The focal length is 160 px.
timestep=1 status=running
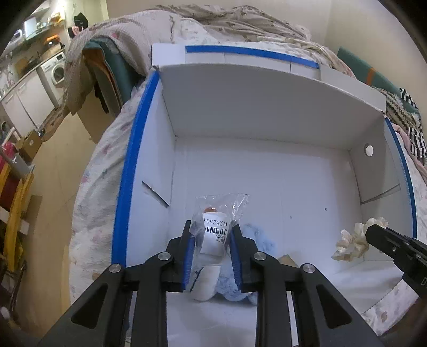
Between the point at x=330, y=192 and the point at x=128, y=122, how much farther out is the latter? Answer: roughly 9.2 centimeters
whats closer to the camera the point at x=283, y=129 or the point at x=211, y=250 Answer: the point at x=211, y=250
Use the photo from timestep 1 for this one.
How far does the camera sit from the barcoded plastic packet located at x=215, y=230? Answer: roughly 10.8 centimeters
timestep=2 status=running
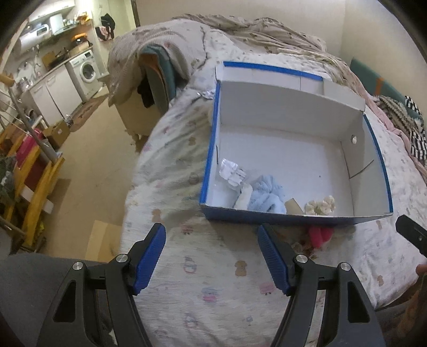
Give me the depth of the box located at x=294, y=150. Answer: roughly 33.2 centimeters
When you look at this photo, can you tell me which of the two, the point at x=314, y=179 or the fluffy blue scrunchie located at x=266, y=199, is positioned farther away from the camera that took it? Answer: the point at x=314, y=179
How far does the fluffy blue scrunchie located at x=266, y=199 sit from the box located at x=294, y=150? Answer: roughly 16.3 centimeters
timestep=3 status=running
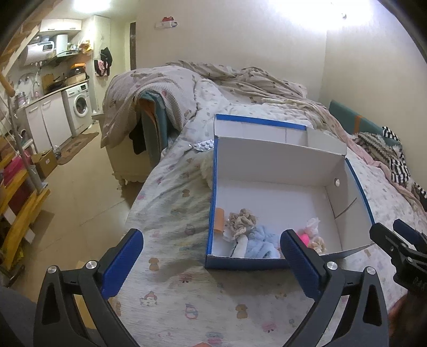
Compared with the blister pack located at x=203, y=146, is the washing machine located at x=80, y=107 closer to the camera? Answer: no
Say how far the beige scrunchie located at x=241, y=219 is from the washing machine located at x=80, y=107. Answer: roughly 306.5 centimeters
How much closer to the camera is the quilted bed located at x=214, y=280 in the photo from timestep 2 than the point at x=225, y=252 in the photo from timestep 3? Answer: 6.4 centimeters
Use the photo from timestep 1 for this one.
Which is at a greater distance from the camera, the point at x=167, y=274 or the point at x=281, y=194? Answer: the point at x=281, y=194
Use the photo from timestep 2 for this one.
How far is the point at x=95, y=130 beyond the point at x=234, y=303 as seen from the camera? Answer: roughly 111.3 centimeters
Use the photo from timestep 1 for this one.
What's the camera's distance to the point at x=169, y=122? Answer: roughly 20.0 centimeters
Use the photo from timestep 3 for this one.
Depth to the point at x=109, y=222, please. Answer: roughly 85.4 centimeters
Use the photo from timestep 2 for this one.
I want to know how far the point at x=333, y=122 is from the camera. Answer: roughly 28.4 centimeters
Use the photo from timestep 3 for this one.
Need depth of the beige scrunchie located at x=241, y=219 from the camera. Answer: roughly 29.8 centimeters
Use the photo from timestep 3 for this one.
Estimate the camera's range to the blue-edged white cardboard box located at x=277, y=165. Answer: roughly 36.3 centimeters
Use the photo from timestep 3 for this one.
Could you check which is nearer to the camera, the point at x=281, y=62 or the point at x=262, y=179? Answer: the point at x=262, y=179
